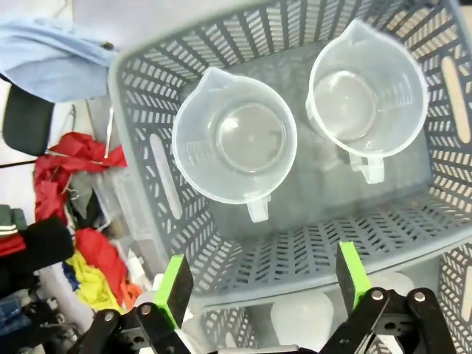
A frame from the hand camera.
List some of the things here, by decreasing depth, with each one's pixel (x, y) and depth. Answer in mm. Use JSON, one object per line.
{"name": "black cloth", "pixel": [94, 212], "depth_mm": 1245}
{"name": "orange cloth", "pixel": [130, 291], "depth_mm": 1213}
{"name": "red cloth", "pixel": [97, 251], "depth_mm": 1212}
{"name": "yellow cloth", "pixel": [94, 290], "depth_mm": 1170}
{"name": "red cloth", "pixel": [52, 173], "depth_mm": 1149}
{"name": "black cloth", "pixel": [48, 242], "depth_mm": 977}
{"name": "light blue cloth", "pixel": [53, 60], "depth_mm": 805}
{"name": "white plastic container", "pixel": [234, 138], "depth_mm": 306}
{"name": "white plastic container", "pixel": [303, 319], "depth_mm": 274}
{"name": "white plastic container", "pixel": [367, 95], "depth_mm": 269}
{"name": "gray plastic basket", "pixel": [422, 209], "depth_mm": 236}

